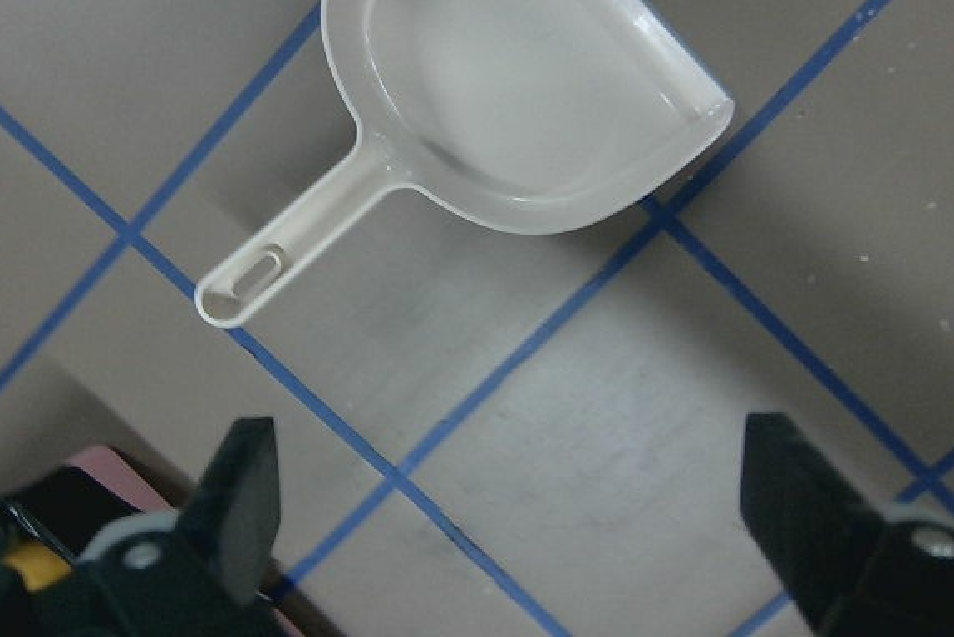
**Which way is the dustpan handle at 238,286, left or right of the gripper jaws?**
left

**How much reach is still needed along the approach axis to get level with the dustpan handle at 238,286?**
about 245 mm

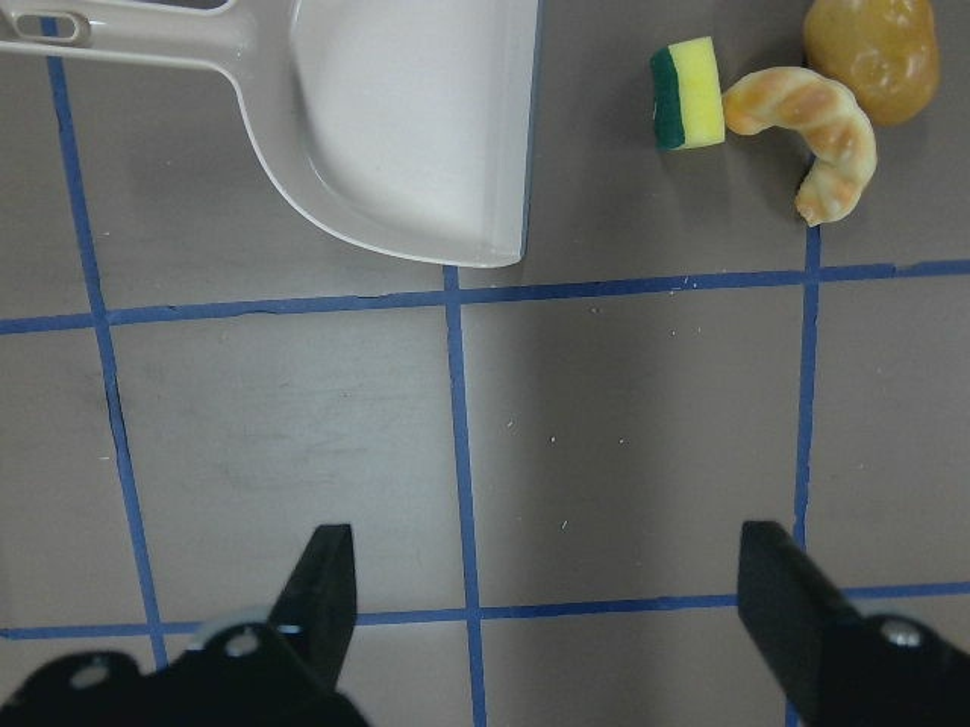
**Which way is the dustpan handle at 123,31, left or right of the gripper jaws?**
left

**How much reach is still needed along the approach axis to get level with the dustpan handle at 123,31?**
about 241 mm

